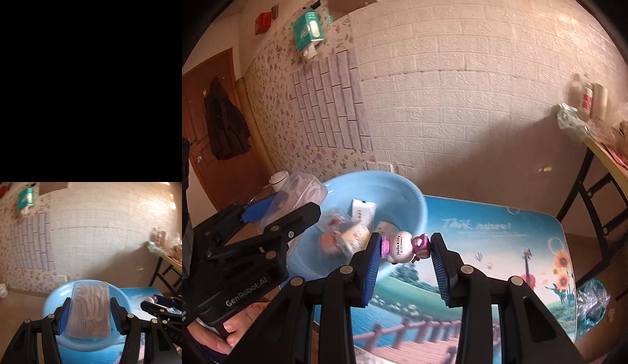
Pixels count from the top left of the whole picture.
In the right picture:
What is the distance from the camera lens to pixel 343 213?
339 mm

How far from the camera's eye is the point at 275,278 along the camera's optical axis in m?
0.069

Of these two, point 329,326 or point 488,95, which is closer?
point 329,326

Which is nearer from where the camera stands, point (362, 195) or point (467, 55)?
point (362, 195)

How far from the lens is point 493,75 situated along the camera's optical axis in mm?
470

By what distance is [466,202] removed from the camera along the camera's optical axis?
1.292 ft

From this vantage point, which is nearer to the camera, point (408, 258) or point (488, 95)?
point (408, 258)

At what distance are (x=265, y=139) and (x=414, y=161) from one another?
1822 millimetres

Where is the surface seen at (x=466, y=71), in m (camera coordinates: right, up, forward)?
(0.234, 0.464, 0.508)

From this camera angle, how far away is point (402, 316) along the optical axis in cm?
20.8

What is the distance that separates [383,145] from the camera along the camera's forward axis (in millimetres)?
897

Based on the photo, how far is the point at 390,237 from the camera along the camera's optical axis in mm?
119

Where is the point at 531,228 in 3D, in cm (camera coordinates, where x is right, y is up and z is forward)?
(28.3, -8.0, 30.1)

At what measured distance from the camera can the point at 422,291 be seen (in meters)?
0.240

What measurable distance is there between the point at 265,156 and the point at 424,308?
2.279 m

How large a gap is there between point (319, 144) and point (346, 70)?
0.605 m

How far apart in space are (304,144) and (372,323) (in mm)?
1364
